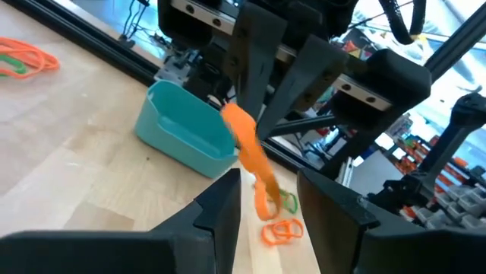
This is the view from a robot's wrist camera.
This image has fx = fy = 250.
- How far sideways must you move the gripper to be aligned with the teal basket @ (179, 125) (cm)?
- Left: 11.7cm.
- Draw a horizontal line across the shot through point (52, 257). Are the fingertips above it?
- Yes.
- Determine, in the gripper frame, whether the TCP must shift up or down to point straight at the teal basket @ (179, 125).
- Down.
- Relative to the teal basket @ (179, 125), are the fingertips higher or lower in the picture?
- Lower.
